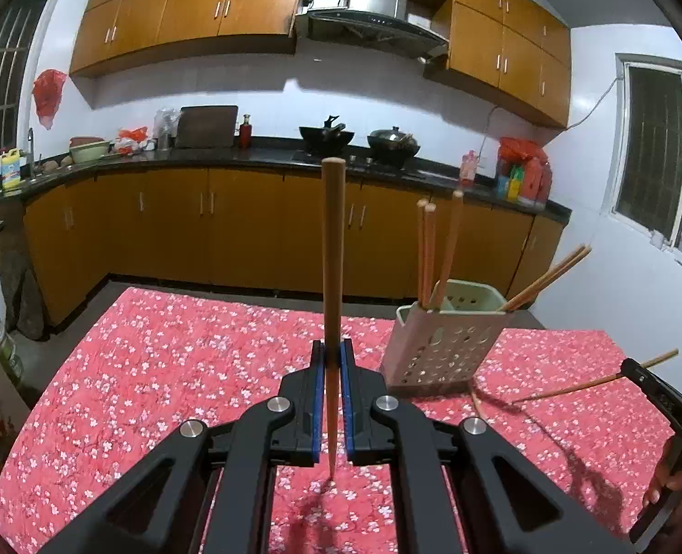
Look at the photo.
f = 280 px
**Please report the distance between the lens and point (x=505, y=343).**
0.47 meters

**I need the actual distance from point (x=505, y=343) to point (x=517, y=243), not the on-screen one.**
1.42 meters

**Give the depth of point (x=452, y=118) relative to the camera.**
1.69 meters

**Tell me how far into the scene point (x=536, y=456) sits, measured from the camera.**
0.25 meters

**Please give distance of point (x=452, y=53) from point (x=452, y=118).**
0.57 meters

